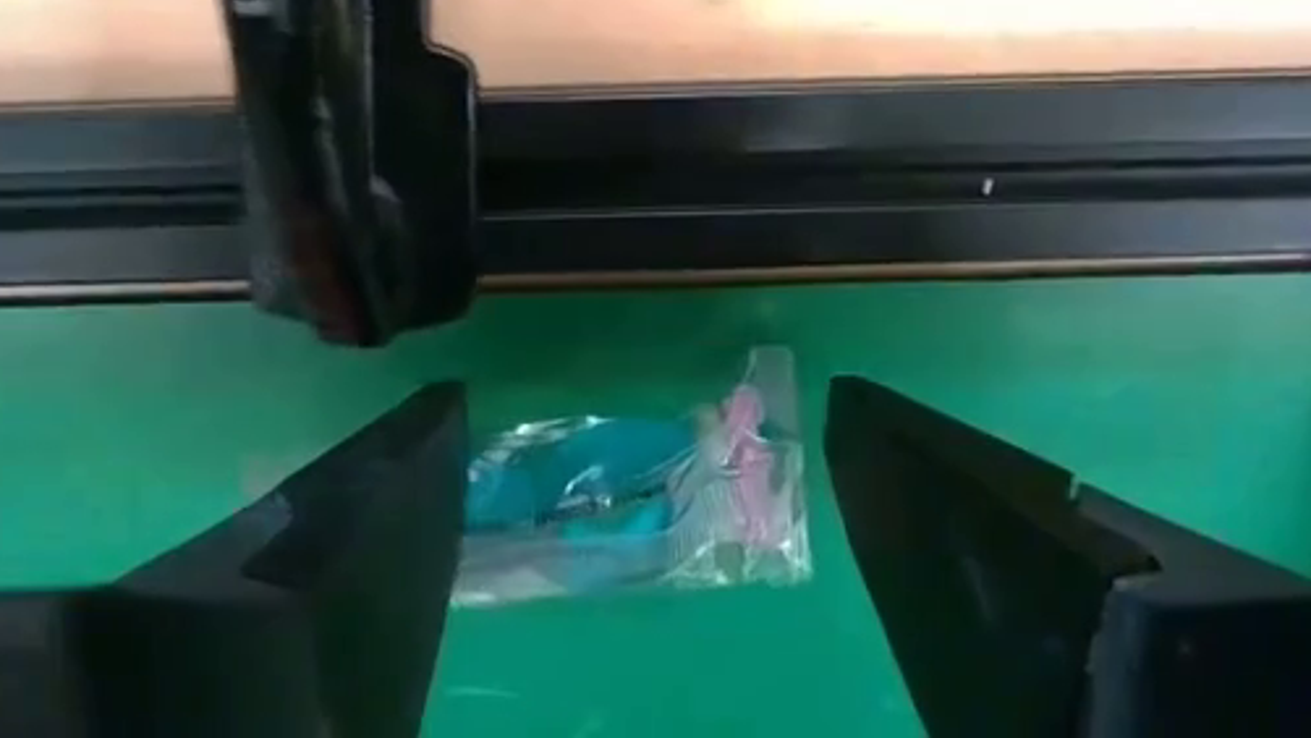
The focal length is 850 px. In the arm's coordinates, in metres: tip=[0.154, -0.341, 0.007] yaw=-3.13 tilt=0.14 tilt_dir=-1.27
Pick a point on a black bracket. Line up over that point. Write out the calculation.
Black bracket: pixel (346, 108)
Going straight down, the gripper lands at: (660, 383)
Error right in the picture ≈ -0.032 m
Error up in the picture ≈ 0.039 m
Picture right, in the arm's axes = (cos(yaw), sin(yaw)) = (cos(-3.13), sin(-3.13)) = (-1.000, -0.012)
Picture up, in the arm's axes = (-sin(yaw), cos(yaw)) = (0.012, -1.000)
Move = error right × picture right + error up × picture up = -0.032 × (-1.000, -0.012) + 0.039 × (0.012, -1.000) = (0.032, -0.039) m
Goal = tip + move = (0.154, -0.341) + (0.032, -0.039) = (0.186, -0.380) m
Distance to move = √(0.032² + (-0.039)²) = 0.050 m
Lined up already (within 0.02 m)? 0.050 ≥ 0.02, so no
